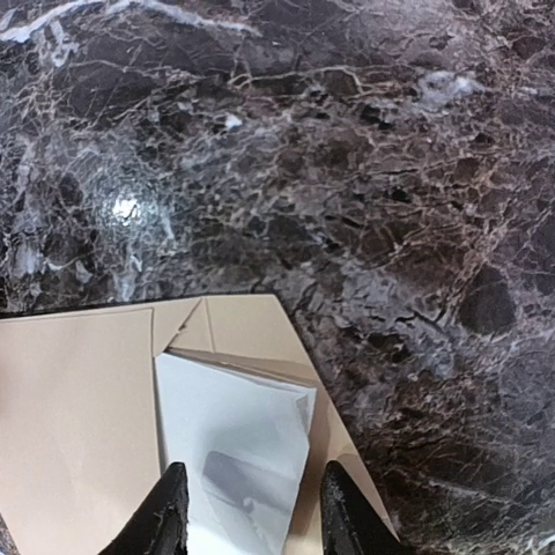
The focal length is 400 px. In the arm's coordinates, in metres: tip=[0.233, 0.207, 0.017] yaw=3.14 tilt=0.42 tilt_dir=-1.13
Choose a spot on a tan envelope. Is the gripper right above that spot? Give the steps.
Tan envelope: at (57, 386)
Spot straight below the gripper: (258, 469)
Error right in the image ≈ -0.066 m
Error up in the image ≈ 0.017 m
Image right, in the arm's axes = (cos(yaw), sin(yaw)) = (cos(3.14), sin(3.14)) = (-1.000, 0.002)
Image up, in the arm's axes = (-sin(yaw), cos(yaw)) = (-0.002, -1.000)
Move = error right × image right + error up × image up = -0.066 × (-1.000, 0.002) + 0.017 × (-0.002, -1.000) = (0.066, -0.017) m
Goal = tip + move = (0.233, 0.207) + (0.066, -0.017) = (0.299, 0.190) m
Length of the move = √(0.066² + (-0.017)²) = 0.068 m
Lined up (within 0.02 m)? 0.068 ≥ 0.02, so no
